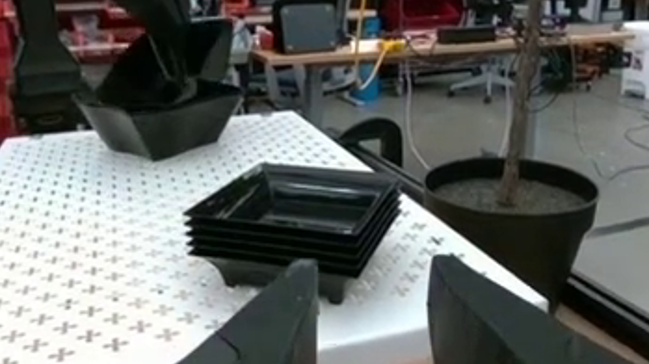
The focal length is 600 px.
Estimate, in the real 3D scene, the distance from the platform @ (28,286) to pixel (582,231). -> 0.334 m or so.
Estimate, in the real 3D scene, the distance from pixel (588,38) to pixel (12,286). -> 2.920 m or so.
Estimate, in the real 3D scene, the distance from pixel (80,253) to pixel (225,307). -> 0.082 m or so.
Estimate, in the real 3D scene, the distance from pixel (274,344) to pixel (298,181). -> 0.180 m or so.
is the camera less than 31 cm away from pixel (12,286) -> Yes.
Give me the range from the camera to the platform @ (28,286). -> I'd say 0.222 m.
